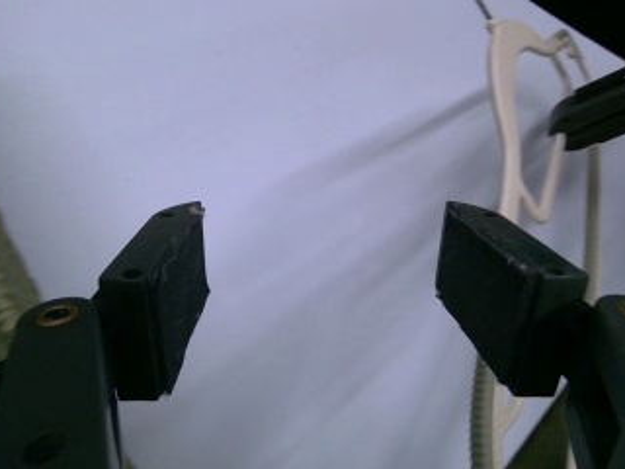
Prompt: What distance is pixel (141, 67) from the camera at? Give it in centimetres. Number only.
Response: 32.9

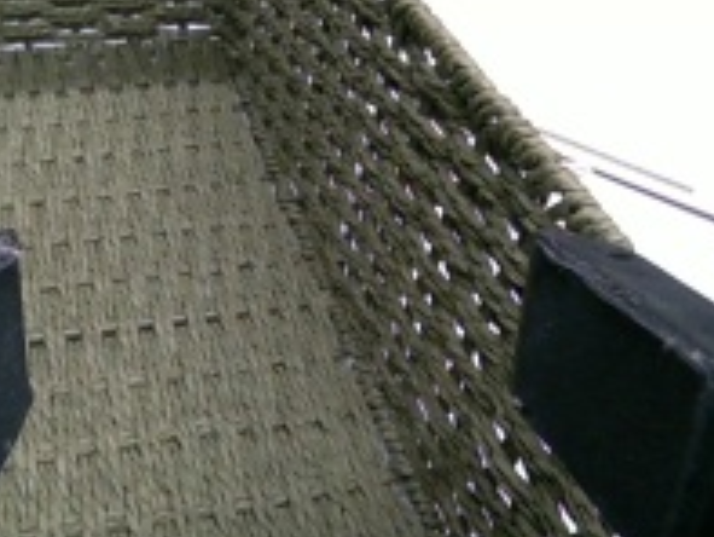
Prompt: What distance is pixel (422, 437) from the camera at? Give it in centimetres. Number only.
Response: 23.1

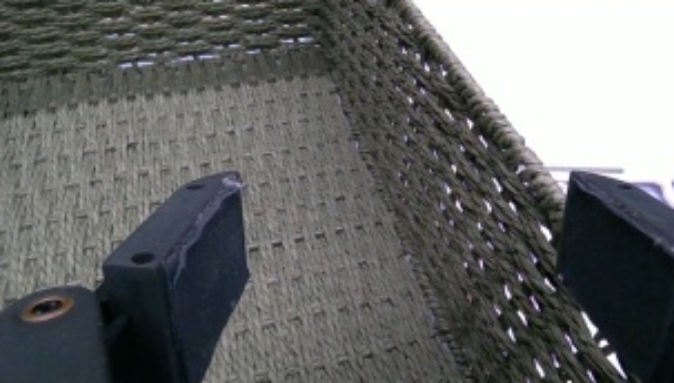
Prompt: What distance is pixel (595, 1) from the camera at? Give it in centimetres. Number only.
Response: 49.5

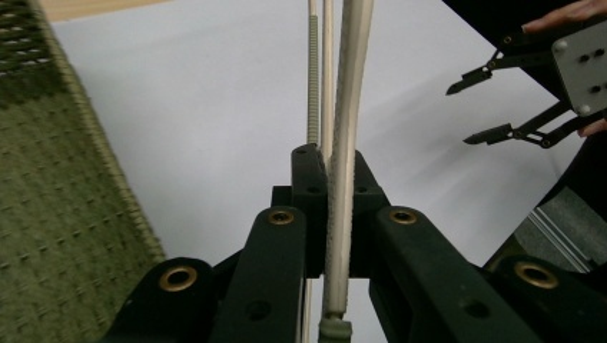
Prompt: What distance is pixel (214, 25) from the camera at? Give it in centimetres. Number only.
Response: 41.4

